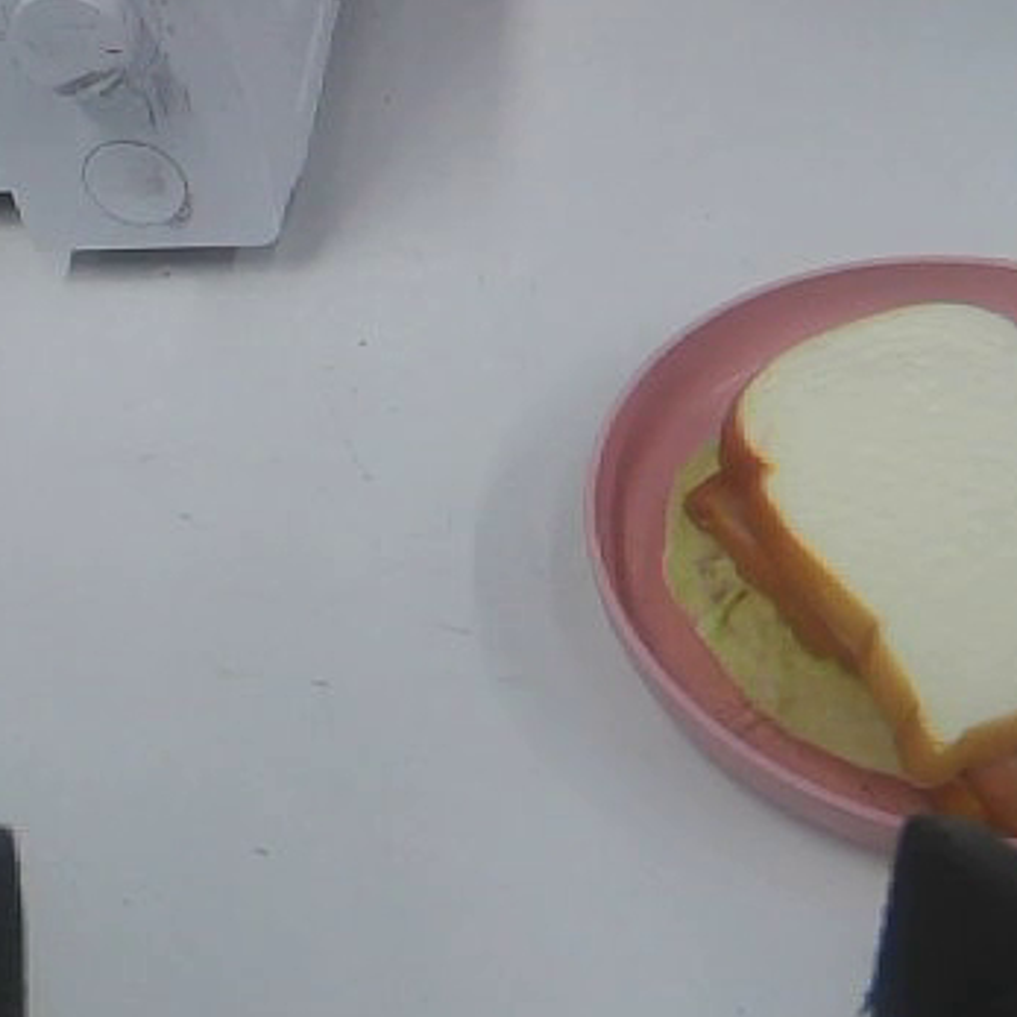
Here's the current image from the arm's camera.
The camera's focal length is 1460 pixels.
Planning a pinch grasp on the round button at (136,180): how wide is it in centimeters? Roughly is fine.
~3 centimeters
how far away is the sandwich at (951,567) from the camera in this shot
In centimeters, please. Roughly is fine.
~37 centimeters
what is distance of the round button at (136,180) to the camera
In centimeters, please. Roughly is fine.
~51 centimeters
